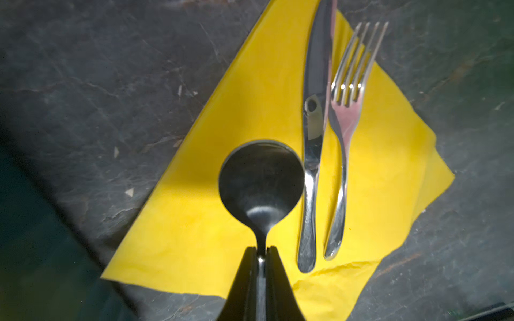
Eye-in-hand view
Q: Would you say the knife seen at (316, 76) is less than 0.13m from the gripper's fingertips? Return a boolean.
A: true
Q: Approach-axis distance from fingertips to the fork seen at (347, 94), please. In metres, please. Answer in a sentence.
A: In the pointing direction, the distance still to close between the jaws and the fork seen at (347, 94) is 0.052m.
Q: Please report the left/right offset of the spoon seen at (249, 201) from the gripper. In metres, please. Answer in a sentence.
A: The lateral move that lines the hand up with the spoon seen at (249, 201) is 0.004m left.
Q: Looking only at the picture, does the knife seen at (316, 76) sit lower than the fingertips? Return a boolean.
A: False.
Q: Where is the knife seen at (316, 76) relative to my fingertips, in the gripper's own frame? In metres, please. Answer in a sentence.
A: Using the gripper's own axes, the move from the fingertips to the knife seen at (316, 76) is 0.035m right, 0.079m up and 0.050m forward.
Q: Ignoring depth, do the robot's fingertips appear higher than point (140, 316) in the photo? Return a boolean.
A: True.
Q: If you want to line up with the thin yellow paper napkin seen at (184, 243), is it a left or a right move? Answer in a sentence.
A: Relative to my fingers, the thin yellow paper napkin seen at (184, 243) is on my left.
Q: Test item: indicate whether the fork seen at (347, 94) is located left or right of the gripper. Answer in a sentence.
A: To line up with the fork seen at (347, 94), the gripper must shift right.
